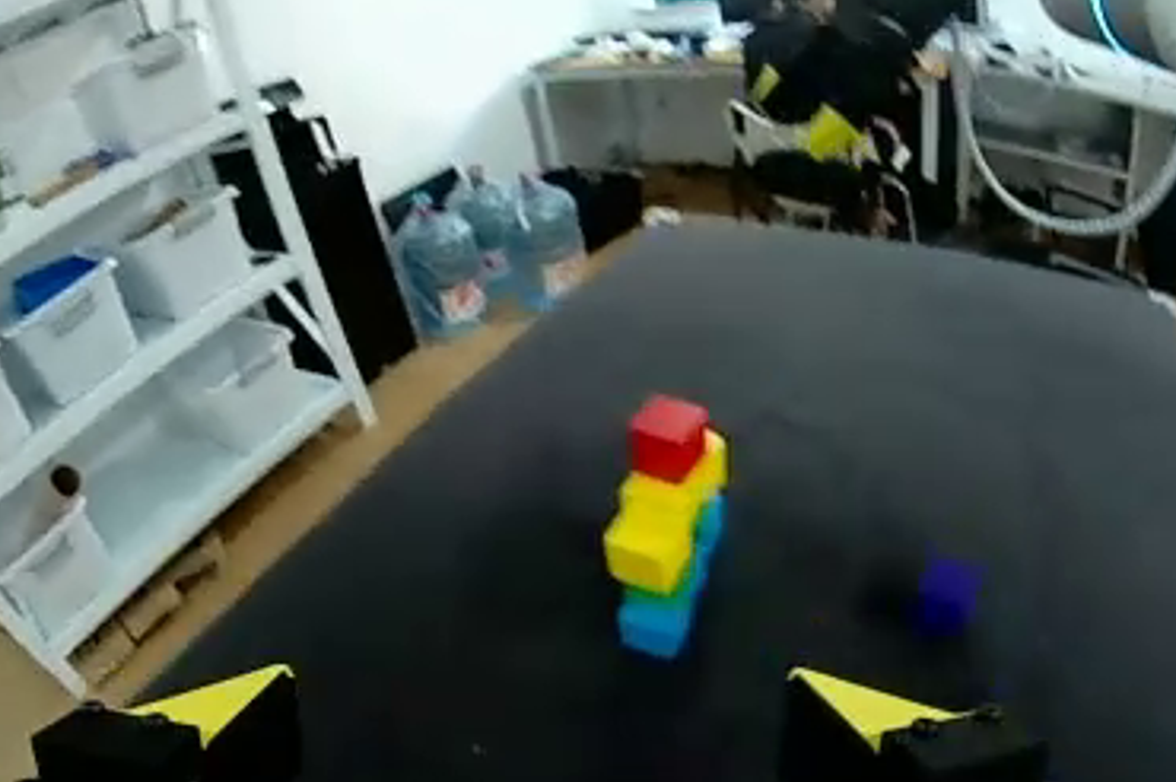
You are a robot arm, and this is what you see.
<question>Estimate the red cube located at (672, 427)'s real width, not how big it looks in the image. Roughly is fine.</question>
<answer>4 centimetres</answer>
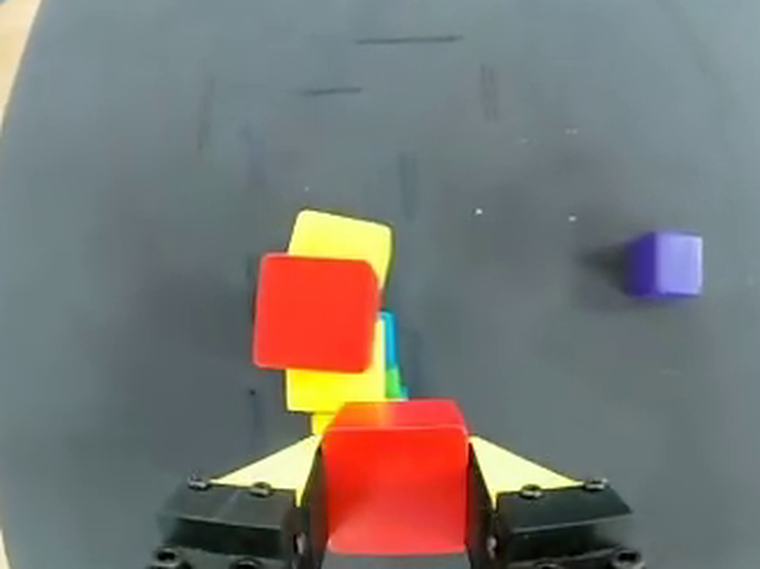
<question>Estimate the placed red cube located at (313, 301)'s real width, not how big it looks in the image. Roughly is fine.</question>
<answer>3 centimetres</answer>
